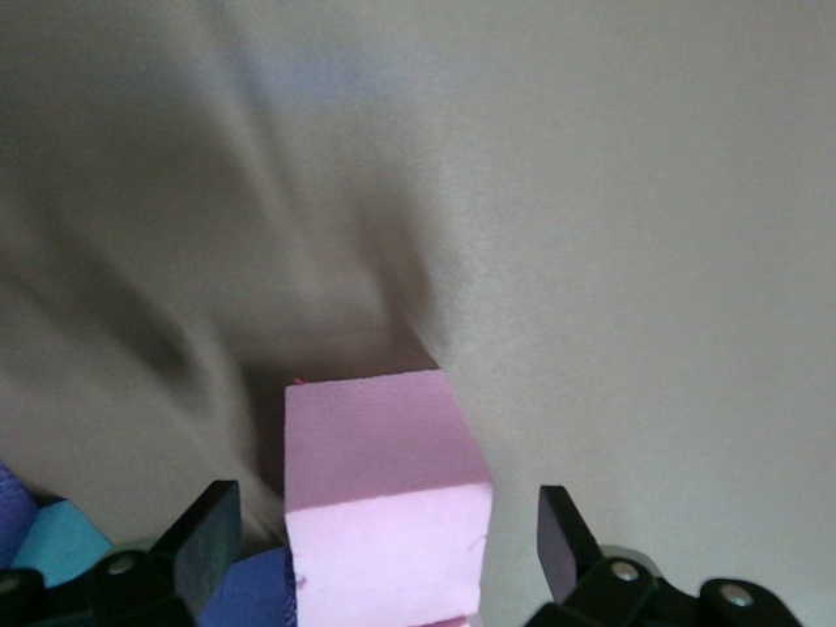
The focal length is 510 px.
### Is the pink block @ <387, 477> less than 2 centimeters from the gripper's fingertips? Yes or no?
no

